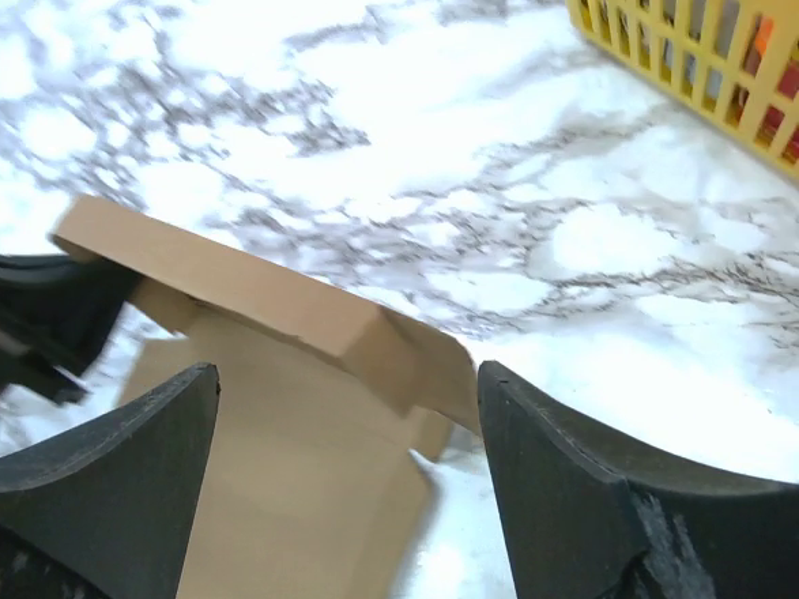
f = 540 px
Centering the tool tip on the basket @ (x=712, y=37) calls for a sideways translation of 16.0 cm to the right.
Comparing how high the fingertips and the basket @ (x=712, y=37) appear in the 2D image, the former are lower.
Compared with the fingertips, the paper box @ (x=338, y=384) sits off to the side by 1.2 cm to the left.
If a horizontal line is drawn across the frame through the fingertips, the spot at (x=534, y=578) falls below it.
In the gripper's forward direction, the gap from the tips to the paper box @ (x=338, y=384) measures 10.4 cm.
